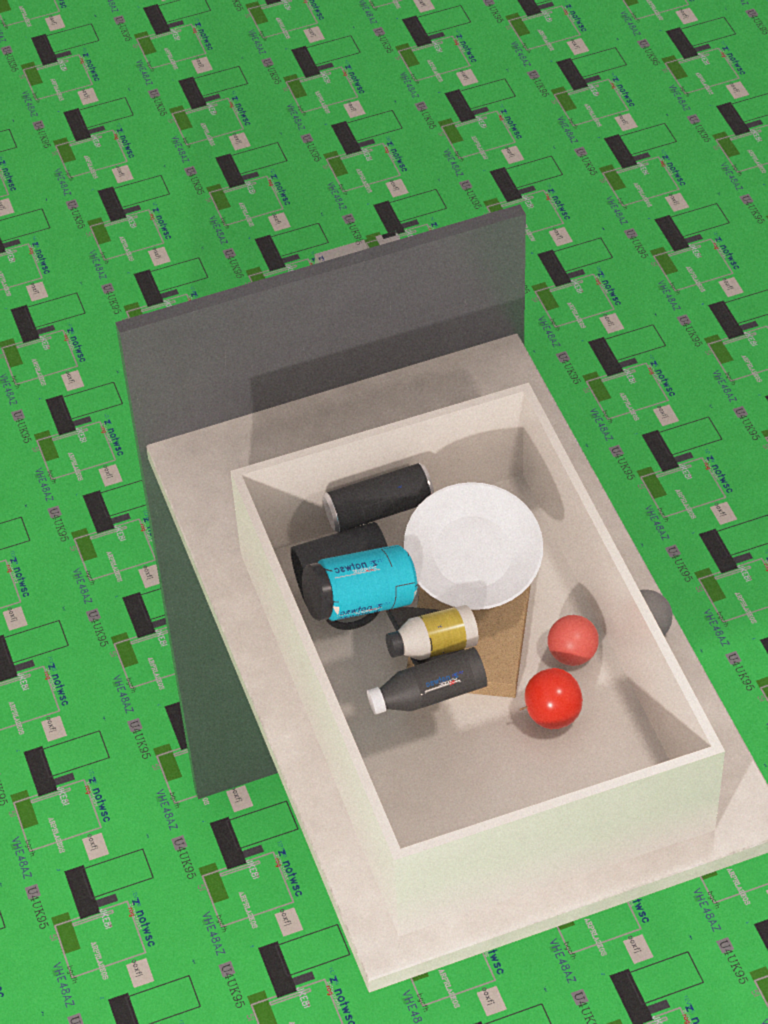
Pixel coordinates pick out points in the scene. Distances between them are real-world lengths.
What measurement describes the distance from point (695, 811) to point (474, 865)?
280mm

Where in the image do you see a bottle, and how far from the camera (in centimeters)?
(430,682), 303.9 centimeters

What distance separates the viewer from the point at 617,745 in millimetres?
3147

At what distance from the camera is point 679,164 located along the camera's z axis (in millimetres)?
5033

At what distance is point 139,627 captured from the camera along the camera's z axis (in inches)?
172.47

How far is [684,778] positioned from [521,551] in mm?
383

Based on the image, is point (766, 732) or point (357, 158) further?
point (357, 158)

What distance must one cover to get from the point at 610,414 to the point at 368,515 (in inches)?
57.44

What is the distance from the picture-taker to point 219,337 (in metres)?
3.37

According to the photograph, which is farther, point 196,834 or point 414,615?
point 196,834

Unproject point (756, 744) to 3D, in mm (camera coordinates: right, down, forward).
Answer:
(604, 377, 4191)

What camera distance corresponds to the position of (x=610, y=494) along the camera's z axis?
14.848ft

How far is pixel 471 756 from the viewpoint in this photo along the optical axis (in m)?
3.15

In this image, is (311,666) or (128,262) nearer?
(311,666)

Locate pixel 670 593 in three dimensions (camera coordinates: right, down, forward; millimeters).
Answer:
(486, 138, 4387)

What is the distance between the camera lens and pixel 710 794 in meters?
3.00

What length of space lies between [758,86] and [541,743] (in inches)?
93.45

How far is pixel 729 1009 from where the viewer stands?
389.8cm
